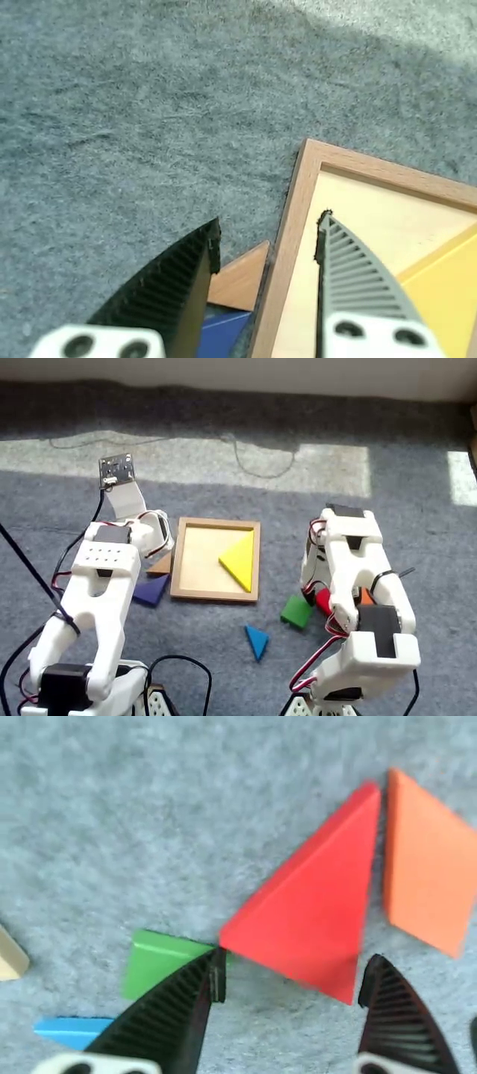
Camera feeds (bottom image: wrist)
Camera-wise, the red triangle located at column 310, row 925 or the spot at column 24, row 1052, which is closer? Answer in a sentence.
It's the red triangle located at column 310, row 925.

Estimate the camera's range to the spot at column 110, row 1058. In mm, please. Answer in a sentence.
That's 72mm.

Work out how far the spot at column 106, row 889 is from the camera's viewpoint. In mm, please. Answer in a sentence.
The camera is 109mm from the spot at column 106, row 889.

